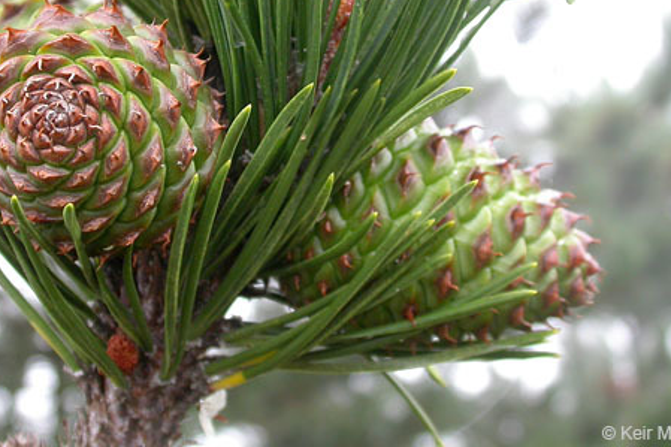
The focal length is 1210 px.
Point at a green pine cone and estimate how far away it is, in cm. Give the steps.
Position in the image: (471, 239)
Opposite edges: (322, 219), (588, 251)
Apparent size = sqrt((588 - 322)**2 + (251 - 219)**2) = 268 px
True size ~ 6.3 cm
Distance = focal length * true size / apparent size = 1210 * 6.3 / 268 = 28.4 cm
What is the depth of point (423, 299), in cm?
28.2
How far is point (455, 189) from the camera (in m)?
0.284
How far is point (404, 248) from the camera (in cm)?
27.2
